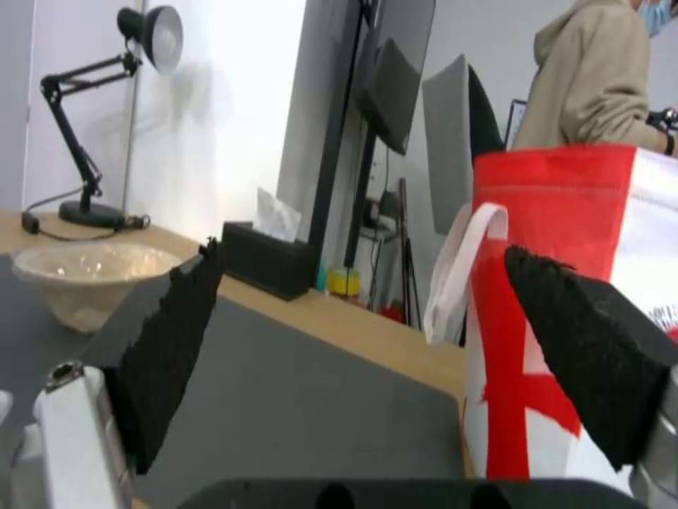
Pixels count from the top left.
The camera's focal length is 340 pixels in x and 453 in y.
[request] How far away from the viewer does pixel (x=87, y=216) sit?
(a) 90 cm
(b) 33 cm
(c) 55 cm
[reply] a
[request] does pixel (x=513, y=326) sit further than 10 cm away from the lens
(a) Yes
(b) No
[reply] a
[request] What's the distance to pixel (x=320, y=159) from the camera position?
(a) 29 cm
(b) 14 cm
(c) 119 cm
(d) 59 cm
[reply] c
[request] Pixel (x=324, y=109) or pixel (x=315, y=418): which one is farther away from the camera?
(a) pixel (x=324, y=109)
(b) pixel (x=315, y=418)
[reply] a
[request] Estimate depth: pixel (x=396, y=295).
(a) 154 cm
(b) 578 cm
(c) 1120 cm
(d) 298 cm
[reply] d
[request] Find the distance between pixel (x=522, y=88) and the camera.
(a) 578 cm
(b) 270 cm
[reply] b
[request] Pixel (x=396, y=295) from pixel (x=522, y=88), distance?
(a) 162 cm
(b) 107 cm
[reply] a
